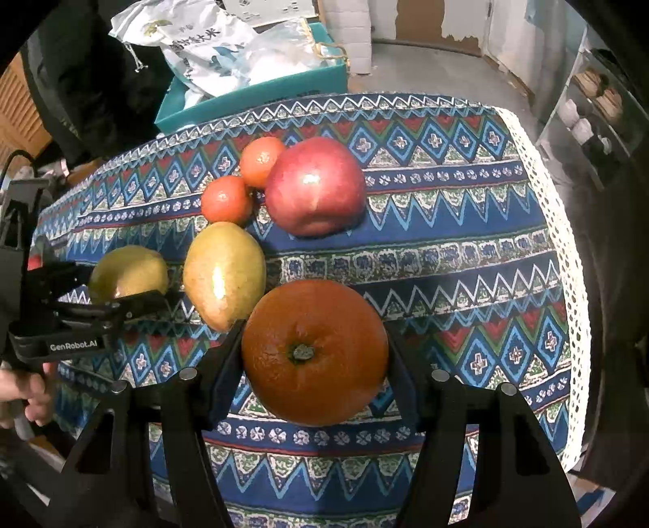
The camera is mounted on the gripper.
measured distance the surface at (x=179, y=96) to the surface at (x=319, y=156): 49 cm
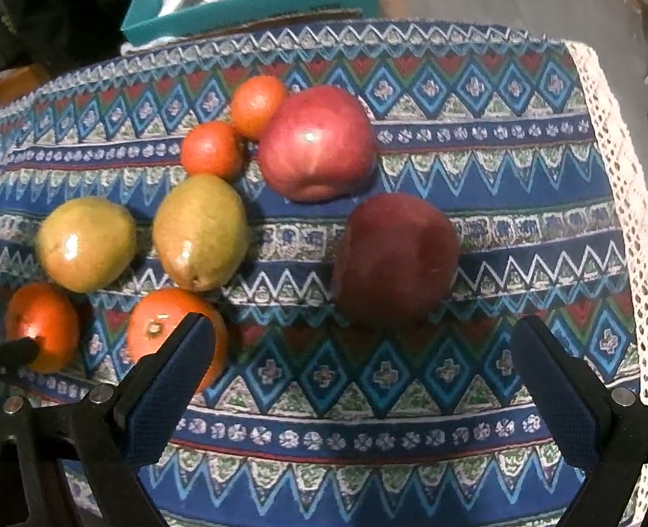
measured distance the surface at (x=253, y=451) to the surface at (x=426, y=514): 11 cm
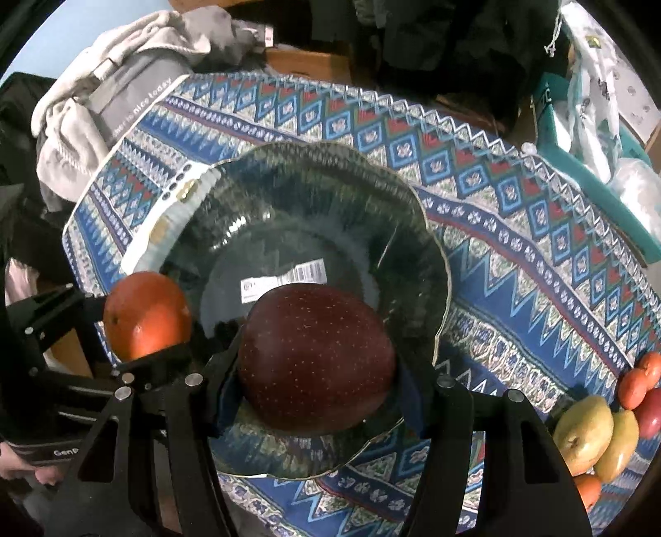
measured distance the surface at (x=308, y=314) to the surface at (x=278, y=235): 14 cm
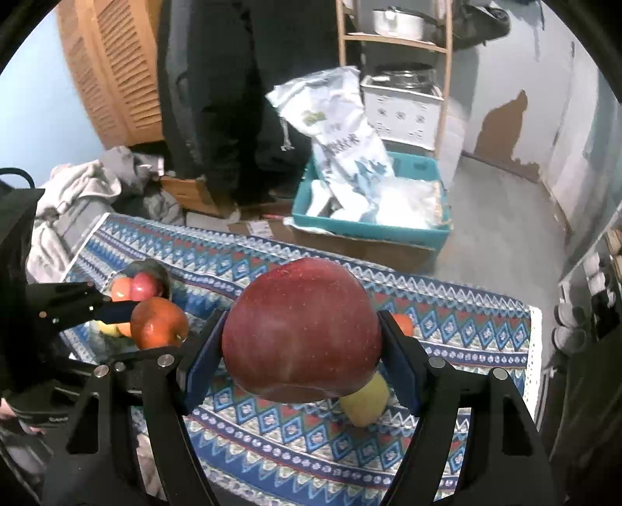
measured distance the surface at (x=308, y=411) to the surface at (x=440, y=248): 42 cm
